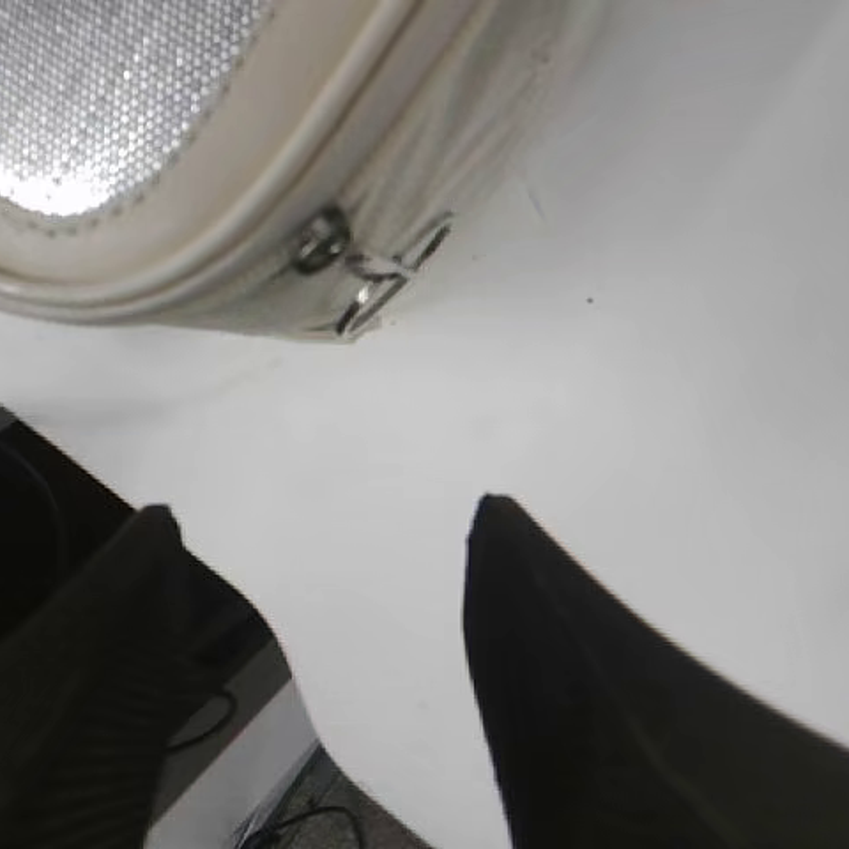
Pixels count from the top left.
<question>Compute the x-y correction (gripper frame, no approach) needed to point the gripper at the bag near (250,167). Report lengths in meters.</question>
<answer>0.009 left, 0.053 up</answer>
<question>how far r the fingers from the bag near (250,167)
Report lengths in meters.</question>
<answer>0.056</answer>
